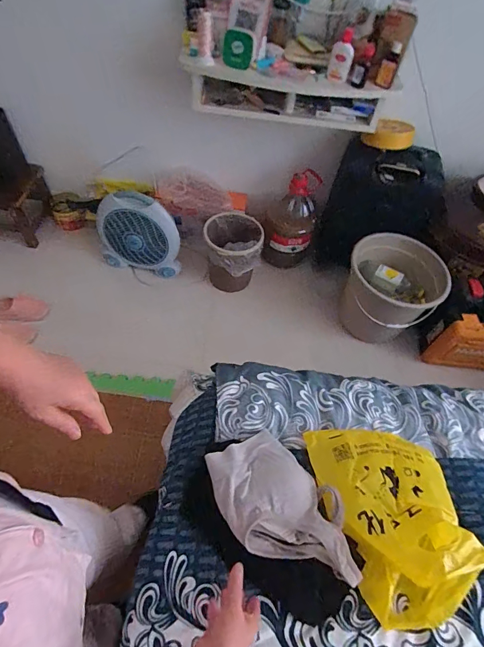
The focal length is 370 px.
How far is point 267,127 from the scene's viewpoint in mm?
1322

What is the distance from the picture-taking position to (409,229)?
1.506 metres

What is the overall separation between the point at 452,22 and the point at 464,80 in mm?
247

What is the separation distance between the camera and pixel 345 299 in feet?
5.399

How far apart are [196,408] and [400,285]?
110.6 centimetres

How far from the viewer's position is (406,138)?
1.340 meters

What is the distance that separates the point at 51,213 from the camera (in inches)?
73.21

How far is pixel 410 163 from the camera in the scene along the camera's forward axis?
4.528 ft

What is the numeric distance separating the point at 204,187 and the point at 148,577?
4.814ft

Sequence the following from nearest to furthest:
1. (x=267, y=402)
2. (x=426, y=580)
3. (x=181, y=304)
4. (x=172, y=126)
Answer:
(x=426, y=580) → (x=267, y=402) → (x=172, y=126) → (x=181, y=304)

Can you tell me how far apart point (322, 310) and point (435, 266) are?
499mm

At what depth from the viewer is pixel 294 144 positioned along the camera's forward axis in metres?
1.399

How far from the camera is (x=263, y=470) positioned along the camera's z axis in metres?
0.622

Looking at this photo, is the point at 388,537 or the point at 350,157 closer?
the point at 388,537

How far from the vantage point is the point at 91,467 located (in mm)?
1194

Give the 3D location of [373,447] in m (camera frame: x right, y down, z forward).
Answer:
(0.238, 0.223, 0.663)

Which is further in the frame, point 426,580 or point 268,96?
point 268,96

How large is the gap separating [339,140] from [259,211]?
444 millimetres

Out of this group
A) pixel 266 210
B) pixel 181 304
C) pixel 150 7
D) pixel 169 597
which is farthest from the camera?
pixel 181 304

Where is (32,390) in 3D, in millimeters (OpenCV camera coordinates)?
(-215, 69, 378)

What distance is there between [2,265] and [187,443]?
180.4cm

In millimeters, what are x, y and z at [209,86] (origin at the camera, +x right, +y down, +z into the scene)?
(-104, -771, 1181)

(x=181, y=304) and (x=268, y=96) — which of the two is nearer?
(x=268, y=96)
